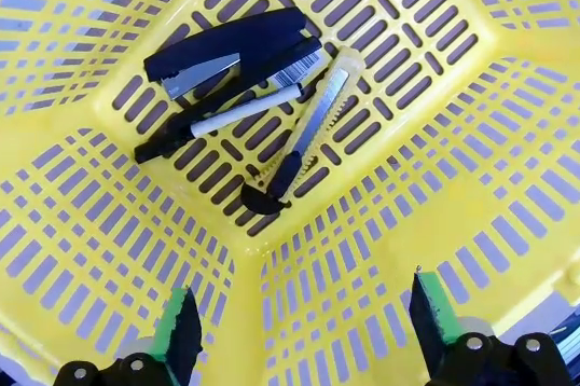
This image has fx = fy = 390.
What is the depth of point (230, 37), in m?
0.24
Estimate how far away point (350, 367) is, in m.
0.18
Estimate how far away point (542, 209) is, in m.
0.15
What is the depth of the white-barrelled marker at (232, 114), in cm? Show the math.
Physical size ≈ 8.4 cm
Edge pixels: (191, 131), (301, 88)
Size in the image = √((301 − 191)² + (131 − 88)²) = 118 px
Distance from the camera = focal length × physical size ÷ size in the image = 390 × 8.4 ÷ 118 = 27.8 cm
